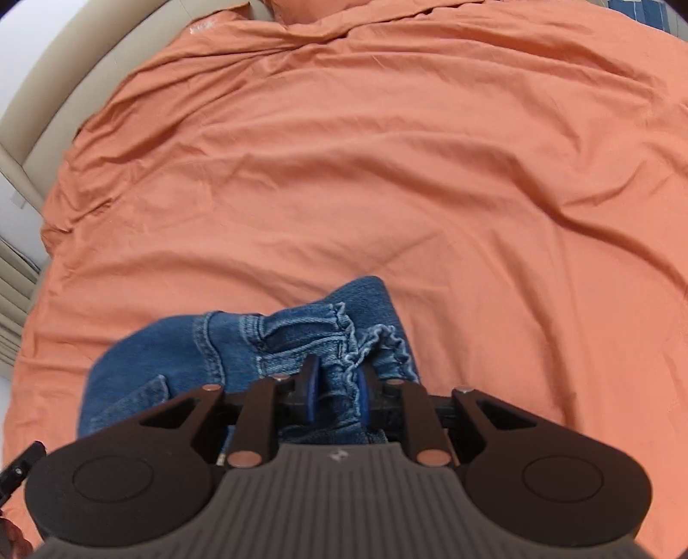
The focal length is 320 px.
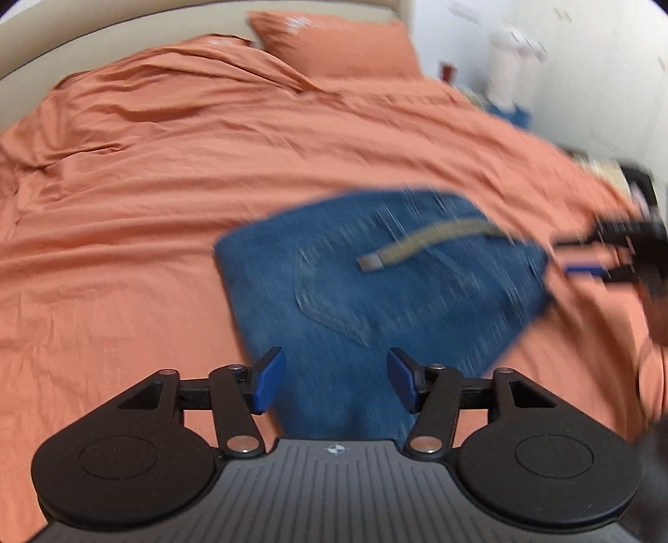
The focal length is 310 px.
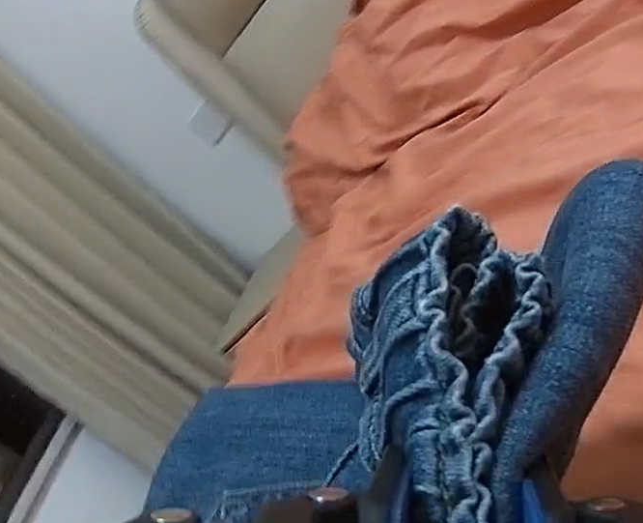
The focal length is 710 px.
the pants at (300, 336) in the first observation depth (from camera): 6 inches
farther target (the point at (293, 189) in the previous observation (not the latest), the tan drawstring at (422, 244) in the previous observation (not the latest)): the point at (293, 189) in the previous observation (not the latest)
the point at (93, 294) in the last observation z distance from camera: 64 inches
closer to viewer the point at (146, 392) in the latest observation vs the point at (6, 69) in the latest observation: the point at (146, 392) in the latest observation
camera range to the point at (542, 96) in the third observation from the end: 8 inches
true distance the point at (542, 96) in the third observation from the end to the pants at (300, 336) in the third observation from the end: 11 inches
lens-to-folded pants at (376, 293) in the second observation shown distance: 10 inches
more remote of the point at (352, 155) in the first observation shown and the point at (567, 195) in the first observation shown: the point at (352, 155) in the first observation shown
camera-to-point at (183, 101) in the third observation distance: 69 inches
